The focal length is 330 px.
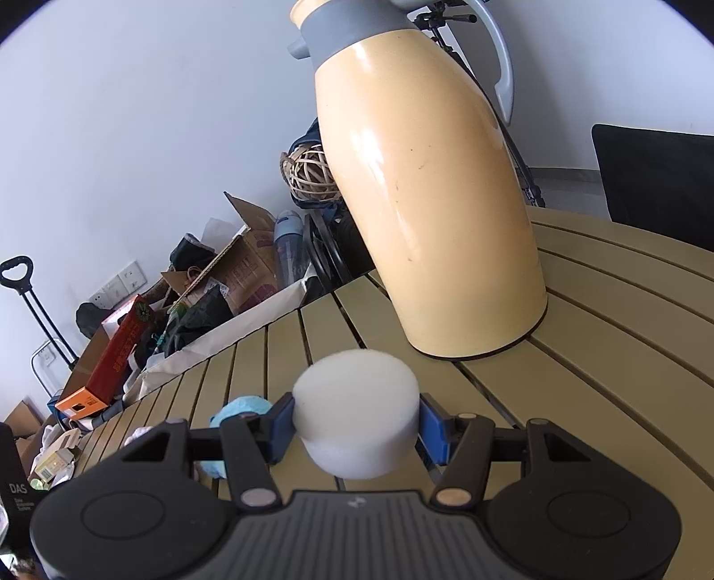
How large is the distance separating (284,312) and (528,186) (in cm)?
68.3

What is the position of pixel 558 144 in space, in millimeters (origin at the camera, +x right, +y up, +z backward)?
(1431, 1270, -1806)

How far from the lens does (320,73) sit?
191mm

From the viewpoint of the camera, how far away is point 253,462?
0.070 metres

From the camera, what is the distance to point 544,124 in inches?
70.54

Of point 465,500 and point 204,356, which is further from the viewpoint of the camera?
point 204,356

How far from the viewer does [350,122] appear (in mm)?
190

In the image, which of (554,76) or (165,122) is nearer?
(165,122)

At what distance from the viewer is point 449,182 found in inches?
7.48

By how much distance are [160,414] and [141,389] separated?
17.2 cm

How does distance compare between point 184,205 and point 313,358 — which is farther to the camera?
point 184,205

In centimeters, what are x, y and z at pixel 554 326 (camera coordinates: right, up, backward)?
(16.0, -0.4, -23.8)

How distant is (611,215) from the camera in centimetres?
46.8

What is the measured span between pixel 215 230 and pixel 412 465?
873 millimetres

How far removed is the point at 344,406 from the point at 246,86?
110.6 cm

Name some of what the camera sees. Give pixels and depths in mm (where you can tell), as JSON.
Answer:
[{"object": "white foam puck", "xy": [357, 422], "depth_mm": 118}, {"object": "tall cream thermos jug", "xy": [428, 200], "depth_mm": 198}, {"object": "light blue ball", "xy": [243, 408]}]

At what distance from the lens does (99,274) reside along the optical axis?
0.908 metres

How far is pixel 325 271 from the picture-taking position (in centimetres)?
52.1
